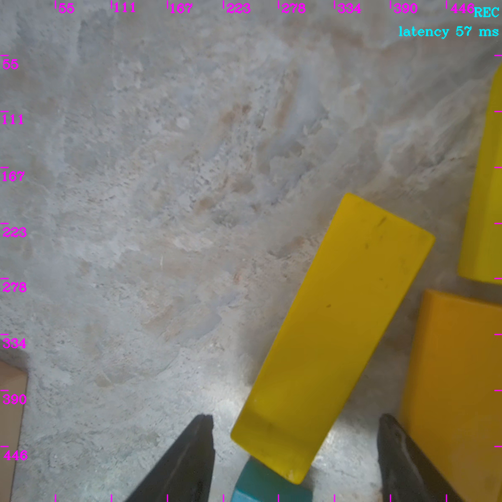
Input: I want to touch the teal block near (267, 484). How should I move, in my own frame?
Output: left 1.0 cm, then down 3.1 cm, then back 0.0 cm
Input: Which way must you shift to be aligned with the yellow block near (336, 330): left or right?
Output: right
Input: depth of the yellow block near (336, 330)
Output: approximately 8.7 cm
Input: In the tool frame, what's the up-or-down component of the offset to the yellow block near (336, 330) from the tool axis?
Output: up 3.2 cm
